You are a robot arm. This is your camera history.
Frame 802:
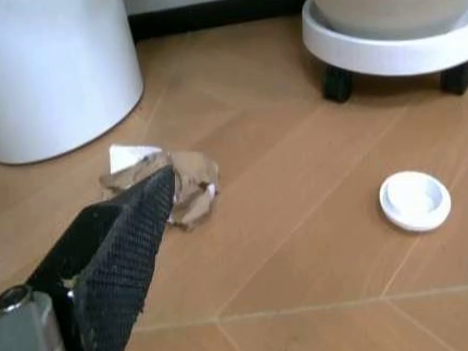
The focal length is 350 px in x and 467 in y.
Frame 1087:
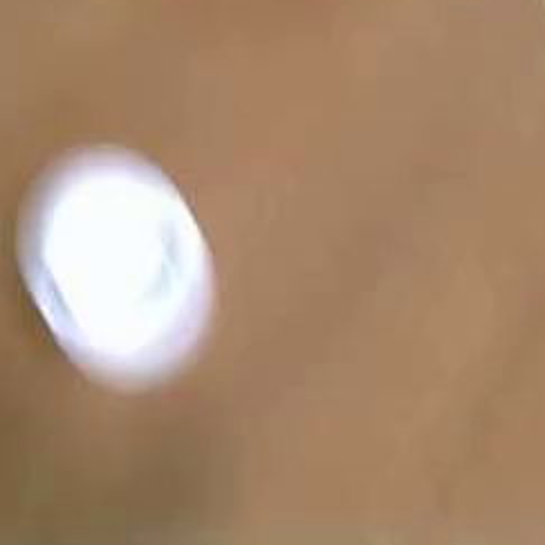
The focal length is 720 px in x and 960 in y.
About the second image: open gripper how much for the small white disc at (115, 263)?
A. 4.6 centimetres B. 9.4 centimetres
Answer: B
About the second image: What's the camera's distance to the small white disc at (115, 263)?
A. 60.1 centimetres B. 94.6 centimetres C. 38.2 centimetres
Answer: C
